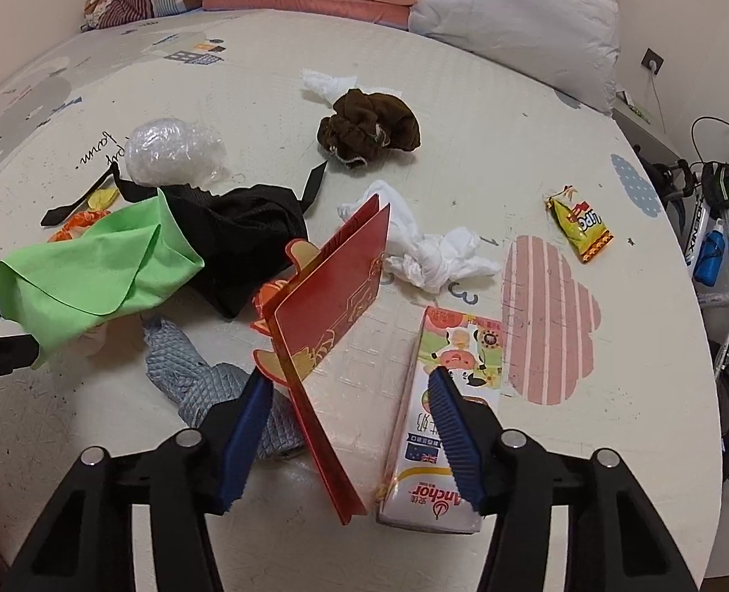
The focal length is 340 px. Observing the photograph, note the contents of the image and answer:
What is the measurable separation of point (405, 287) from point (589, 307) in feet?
0.584

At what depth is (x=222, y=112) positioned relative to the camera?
0.322 m

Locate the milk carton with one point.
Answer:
(457,373)

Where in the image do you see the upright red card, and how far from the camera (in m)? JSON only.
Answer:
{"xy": [334, 314], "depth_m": 0.184}

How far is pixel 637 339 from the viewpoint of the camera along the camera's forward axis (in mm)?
251

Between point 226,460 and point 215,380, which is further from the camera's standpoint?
point 215,380

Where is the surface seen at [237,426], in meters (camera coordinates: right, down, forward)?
(-0.033, 0.034, 0.080)

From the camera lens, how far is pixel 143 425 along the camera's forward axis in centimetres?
16.1

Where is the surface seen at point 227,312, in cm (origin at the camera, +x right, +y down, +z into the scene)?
(-8.5, 1.1, 20.0)

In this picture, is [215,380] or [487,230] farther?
[487,230]

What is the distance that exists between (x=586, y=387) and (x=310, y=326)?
21.5 cm

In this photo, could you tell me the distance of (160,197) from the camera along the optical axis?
0.155m

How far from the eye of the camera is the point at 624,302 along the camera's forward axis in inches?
10.75

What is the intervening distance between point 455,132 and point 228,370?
364mm

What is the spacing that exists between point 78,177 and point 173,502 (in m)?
0.359

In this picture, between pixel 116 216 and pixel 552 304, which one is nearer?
pixel 116 216

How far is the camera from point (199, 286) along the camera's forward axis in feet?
0.618

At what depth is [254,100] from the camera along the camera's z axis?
0.342 meters

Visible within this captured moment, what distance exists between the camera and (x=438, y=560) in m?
0.147
